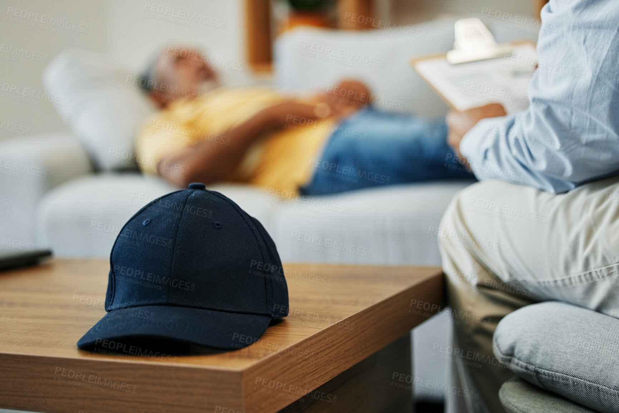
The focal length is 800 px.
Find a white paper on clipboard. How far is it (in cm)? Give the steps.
Position in the image: (482, 78)
Edge pixels: (425, 80), (530, 77)
Apparent size = sqrt((530 - 425)^2 + (80 - 77)^2) = 105 px
Actual size: about 19.1 cm
Depth = focal length * actual size / apparent size = 800 * 19.1 / 105 = 145.5 cm
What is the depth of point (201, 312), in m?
1.038
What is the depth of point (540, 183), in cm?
122.1
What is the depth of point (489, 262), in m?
1.242
